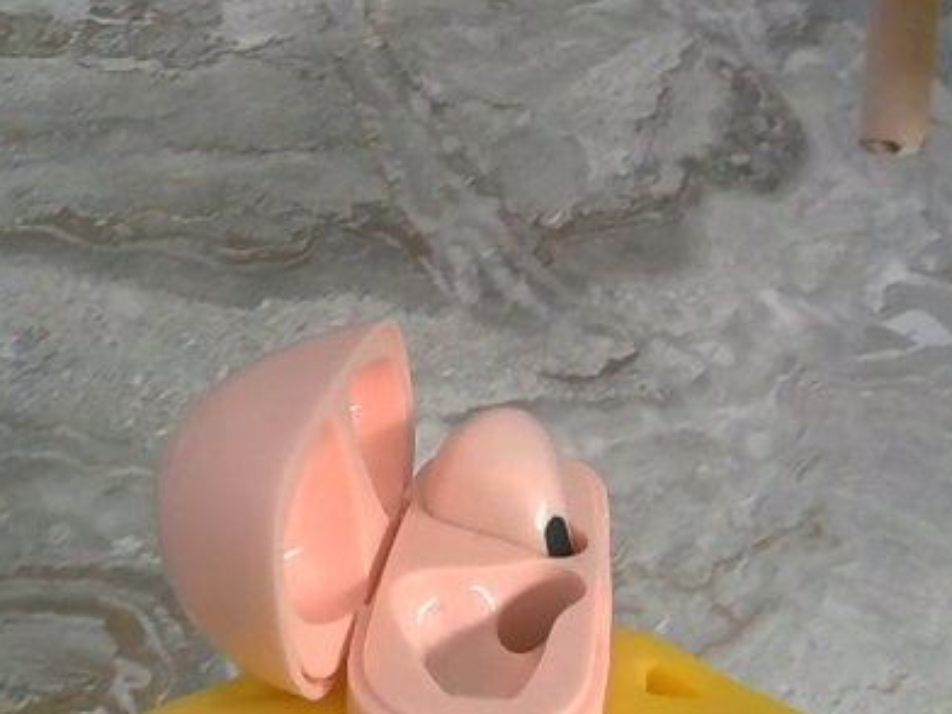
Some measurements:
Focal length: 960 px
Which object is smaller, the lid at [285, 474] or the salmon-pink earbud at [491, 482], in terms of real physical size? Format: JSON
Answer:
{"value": "salmon-pink earbud"}
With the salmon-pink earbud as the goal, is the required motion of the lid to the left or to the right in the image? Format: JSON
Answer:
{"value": "right"}
